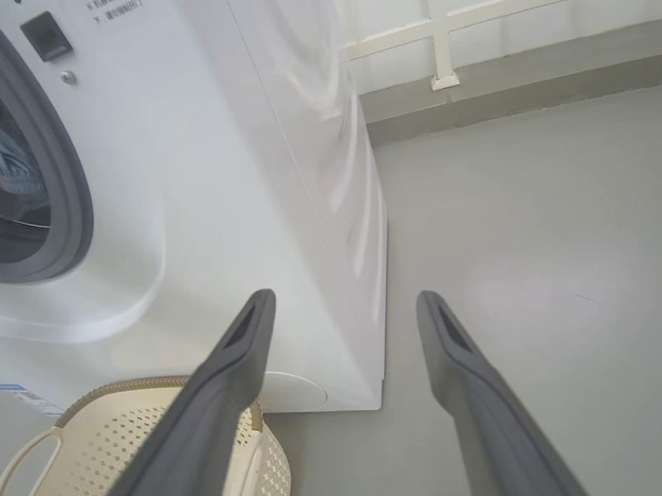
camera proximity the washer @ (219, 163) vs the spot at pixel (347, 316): washer @ (219, 163)
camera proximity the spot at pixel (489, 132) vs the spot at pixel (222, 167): spot at pixel (222, 167)
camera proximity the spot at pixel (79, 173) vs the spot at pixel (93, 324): spot at pixel (79, 173)
